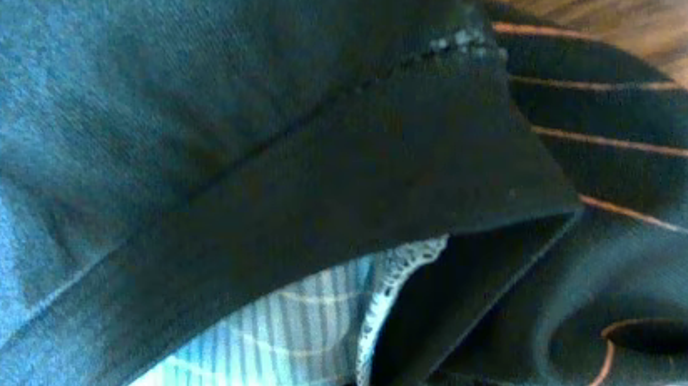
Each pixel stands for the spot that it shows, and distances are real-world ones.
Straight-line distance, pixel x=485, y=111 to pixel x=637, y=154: 24 millimetres.
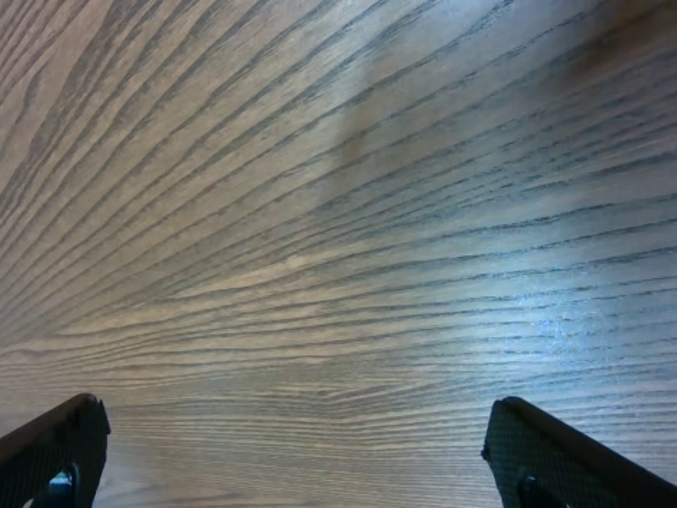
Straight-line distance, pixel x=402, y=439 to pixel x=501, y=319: 90 millimetres.
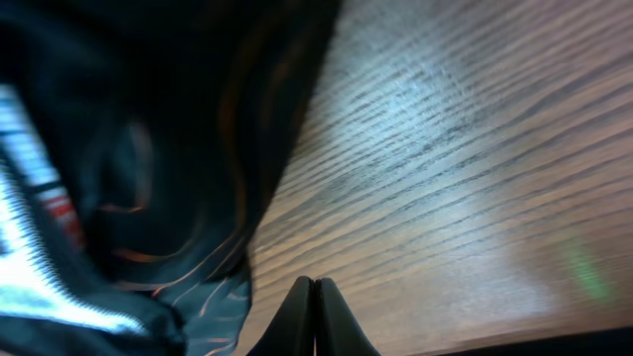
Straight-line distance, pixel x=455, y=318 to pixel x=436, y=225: 97 millimetres.
